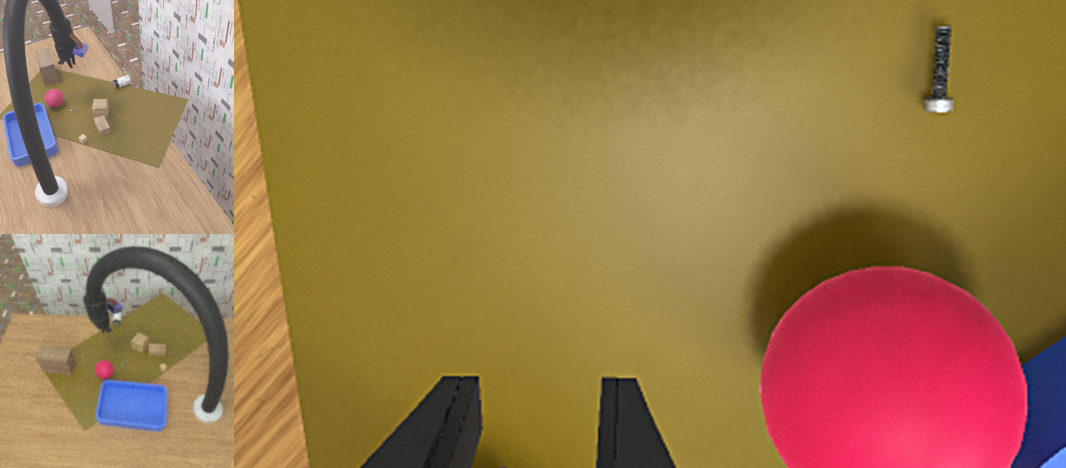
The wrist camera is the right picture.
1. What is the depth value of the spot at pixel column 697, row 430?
0.249 m
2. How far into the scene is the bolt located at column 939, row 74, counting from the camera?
0.202 m
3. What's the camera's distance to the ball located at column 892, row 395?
0.171 m
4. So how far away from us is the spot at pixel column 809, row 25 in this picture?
0.204 m
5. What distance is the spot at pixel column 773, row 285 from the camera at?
0.230 m
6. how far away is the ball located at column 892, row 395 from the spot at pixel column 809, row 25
0.098 m
